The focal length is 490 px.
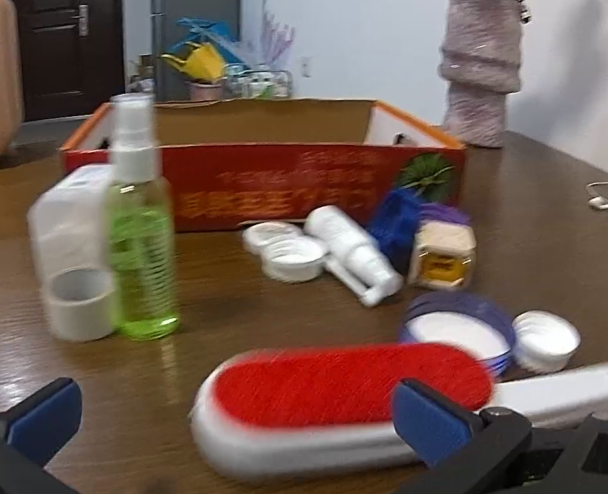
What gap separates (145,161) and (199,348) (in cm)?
10.2

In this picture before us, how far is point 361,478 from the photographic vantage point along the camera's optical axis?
7.22 inches

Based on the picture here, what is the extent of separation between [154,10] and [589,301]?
3096 millimetres

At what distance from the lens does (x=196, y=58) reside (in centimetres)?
259.2

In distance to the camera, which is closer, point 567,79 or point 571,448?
point 571,448

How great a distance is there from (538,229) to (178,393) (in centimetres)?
37.0

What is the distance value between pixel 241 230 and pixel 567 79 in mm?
712

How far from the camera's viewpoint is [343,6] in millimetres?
1596

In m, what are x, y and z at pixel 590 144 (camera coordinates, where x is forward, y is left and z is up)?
(0.739, -0.505, 0.178)

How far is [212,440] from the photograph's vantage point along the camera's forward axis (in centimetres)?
16.8

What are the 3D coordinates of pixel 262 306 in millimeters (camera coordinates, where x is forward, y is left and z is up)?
(292, 24, -36)

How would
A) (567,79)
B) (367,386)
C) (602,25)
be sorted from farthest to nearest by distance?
1. (567,79)
2. (602,25)
3. (367,386)

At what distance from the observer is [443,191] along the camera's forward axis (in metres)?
0.413

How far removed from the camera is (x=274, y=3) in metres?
2.256

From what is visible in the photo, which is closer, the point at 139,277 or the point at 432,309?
the point at 139,277

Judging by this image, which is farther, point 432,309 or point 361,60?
point 361,60

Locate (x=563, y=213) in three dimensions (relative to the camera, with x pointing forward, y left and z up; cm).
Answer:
(48.9, -28.8, 3.8)

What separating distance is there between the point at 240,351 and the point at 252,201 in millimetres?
155

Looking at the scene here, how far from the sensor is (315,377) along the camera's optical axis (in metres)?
0.186

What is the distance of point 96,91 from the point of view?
4.336 m

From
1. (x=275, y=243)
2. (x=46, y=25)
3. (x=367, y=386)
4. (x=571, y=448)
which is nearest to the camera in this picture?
(x=571, y=448)

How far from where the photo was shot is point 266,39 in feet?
8.015

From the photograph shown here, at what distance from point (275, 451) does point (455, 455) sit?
9.8 cm
